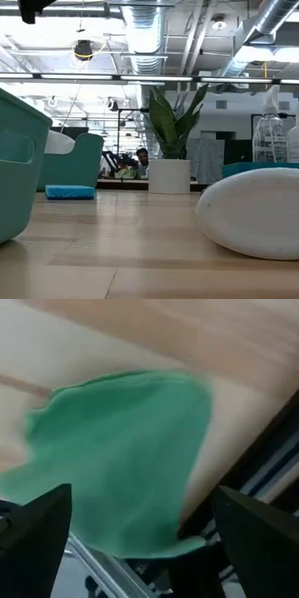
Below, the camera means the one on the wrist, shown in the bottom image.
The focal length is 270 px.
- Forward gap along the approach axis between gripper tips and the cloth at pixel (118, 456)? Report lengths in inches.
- 2.5 in from the fingertips.
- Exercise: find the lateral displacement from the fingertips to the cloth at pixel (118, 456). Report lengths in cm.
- That's 1.0 cm to the left.
